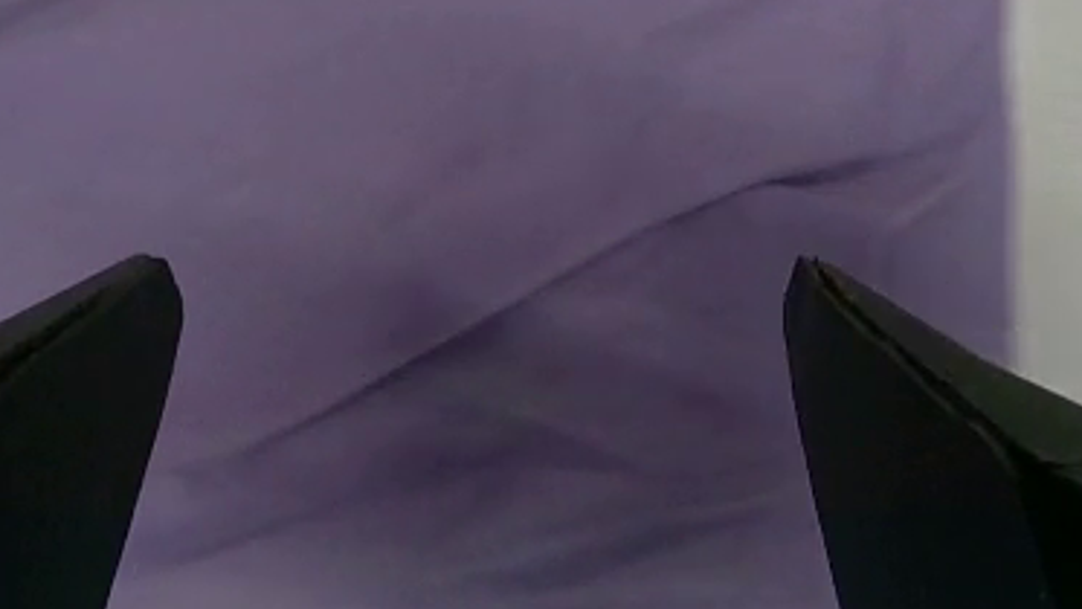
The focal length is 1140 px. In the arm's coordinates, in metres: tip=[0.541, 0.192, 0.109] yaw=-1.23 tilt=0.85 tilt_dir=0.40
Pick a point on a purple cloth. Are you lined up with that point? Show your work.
Purple cloth: at (480, 137)
Where the gripper would land if lowered vertically: (527, 222)
Error right in the image ≈ -0.009 m
Error up in the image ≈ 0.018 m
Image right, in the arm's axes = (cos(yaw), sin(yaw)) = (cos(-1.23), sin(-1.23)) = (0.334, -0.942)
Image up, in the arm's axes = (-sin(yaw), cos(yaw)) = (0.942, 0.334)
Move = error right · image right + error up · image up = -0.009 · (0.334, -0.942) + 0.018 · (0.942, 0.334) = (0.014, 0.014) m
Goal = tip + move = (0.541, 0.192) + (0.014, 0.014) = (0.555, 0.206) m
Length of the move = √(0.014² + 0.014²) = 0.01980 m
Lined up (within 0.02 m)? 0.01980 < 0.02, so yes
